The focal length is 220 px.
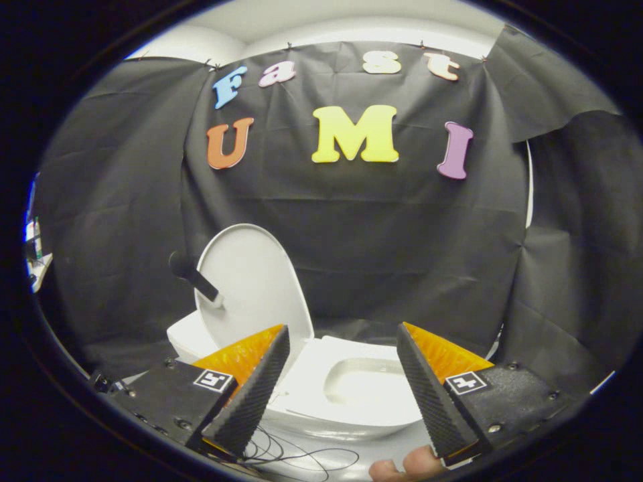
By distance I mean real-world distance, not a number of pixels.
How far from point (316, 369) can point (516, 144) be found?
1.30m

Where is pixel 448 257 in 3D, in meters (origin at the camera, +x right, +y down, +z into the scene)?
(0.617, 0.092, 0.924)

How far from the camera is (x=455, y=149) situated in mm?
755

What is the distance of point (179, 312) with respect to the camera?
1.04 metres

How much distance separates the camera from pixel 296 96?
2.996ft

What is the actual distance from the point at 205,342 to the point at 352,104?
1188 mm

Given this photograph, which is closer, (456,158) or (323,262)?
(456,158)

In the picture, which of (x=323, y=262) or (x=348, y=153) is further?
(x=323, y=262)

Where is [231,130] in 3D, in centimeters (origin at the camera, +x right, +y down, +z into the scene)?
(-57.1, -76.0, 105.3)

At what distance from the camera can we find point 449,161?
781mm

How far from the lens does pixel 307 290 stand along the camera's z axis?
116.2 centimetres

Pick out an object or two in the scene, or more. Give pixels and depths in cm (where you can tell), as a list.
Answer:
- short black rod-like handle (194, 276)
- white oval plastic toilet lid (255, 281)
- white glossy toilet bowl (356, 384): 47.8 cm
- black cloth booth wall (383, 234): 97.9 cm

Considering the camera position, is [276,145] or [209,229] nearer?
[276,145]

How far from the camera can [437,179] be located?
84.0 cm

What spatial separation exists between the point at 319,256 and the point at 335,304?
334mm

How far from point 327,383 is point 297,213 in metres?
0.86

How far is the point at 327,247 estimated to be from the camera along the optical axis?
3.485 ft

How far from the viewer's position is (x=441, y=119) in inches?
29.45
